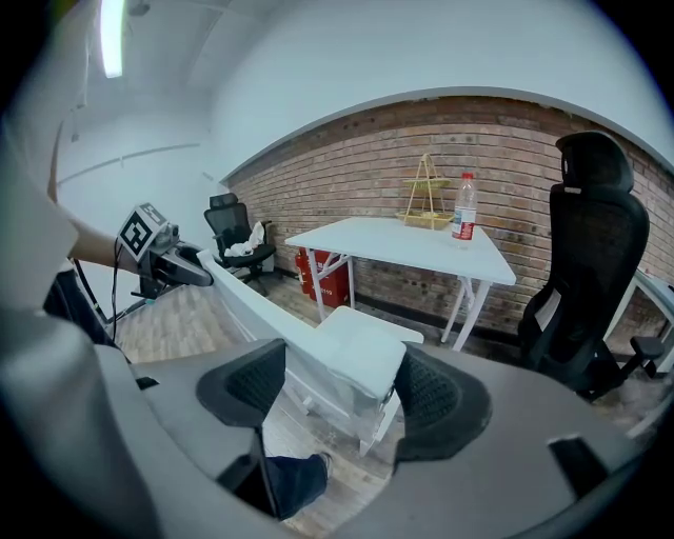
- Say the depth of the surface at 470,206. Give it in m.
- About 0.36 meters.
- How far are the surface at 402,183 and the surface at 392,287 from each other, in m?
- Around 0.72 meters.
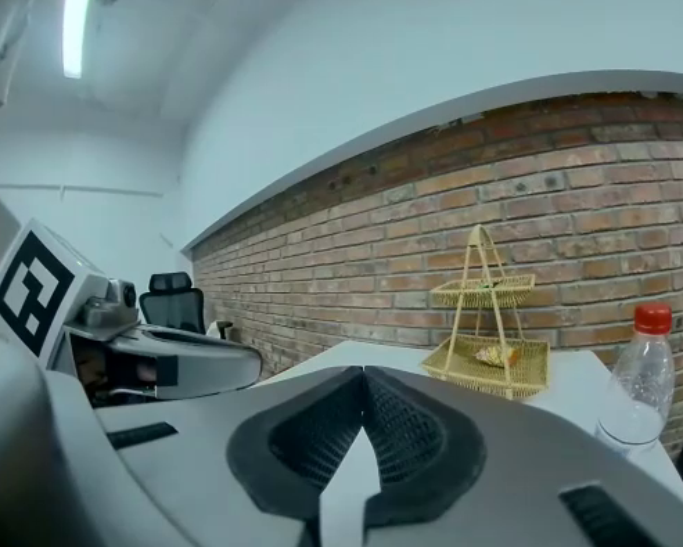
- Say the depth of the surface at 327,151. Give it in m.
- About 0.65 meters.
- How far are the surface at 370,133 and the surface at 356,165 from each other, in m?
- Around 0.18 meters.
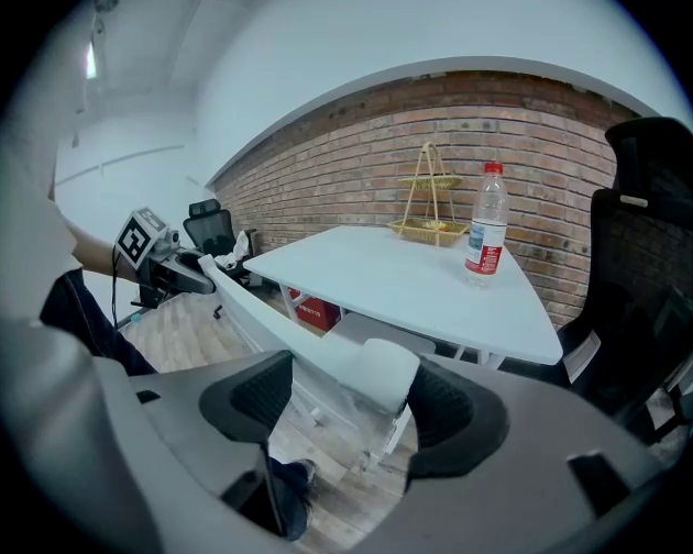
- Say the depth of the surface at 449,268. Give it in m.
- About 0.36 meters.
- How far are the surface at 326,311 and the surface at 334,129 from each other, in m?
- Around 1.10 meters.
